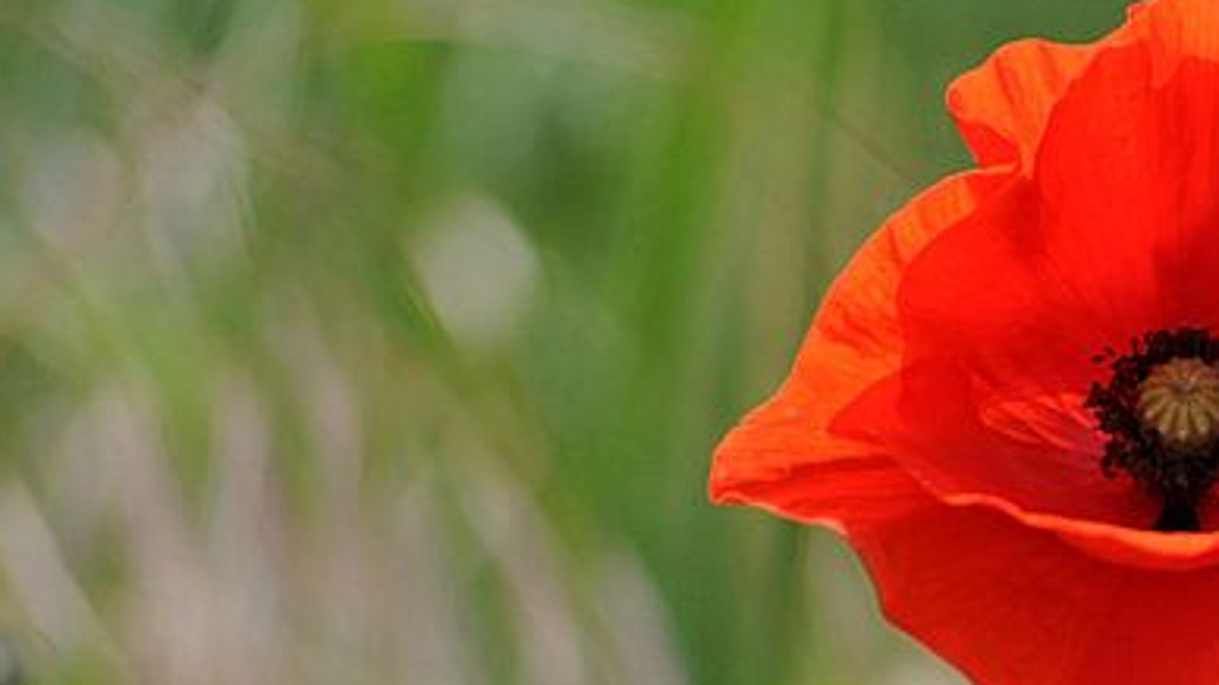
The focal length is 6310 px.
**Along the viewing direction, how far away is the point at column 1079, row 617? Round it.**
0.49 meters

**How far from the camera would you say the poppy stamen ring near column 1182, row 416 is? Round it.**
0.52 meters

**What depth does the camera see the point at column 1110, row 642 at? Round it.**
0.48 meters

